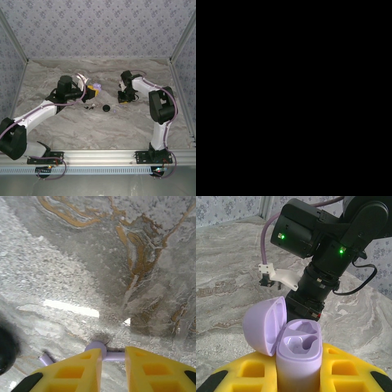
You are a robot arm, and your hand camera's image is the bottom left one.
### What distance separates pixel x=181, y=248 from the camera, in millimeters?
76 mm

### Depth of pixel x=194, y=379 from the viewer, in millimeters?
54 mm

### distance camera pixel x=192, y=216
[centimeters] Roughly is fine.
7 cm

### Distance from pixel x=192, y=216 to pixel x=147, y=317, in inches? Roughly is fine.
2 in

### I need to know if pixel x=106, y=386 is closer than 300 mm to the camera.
yes

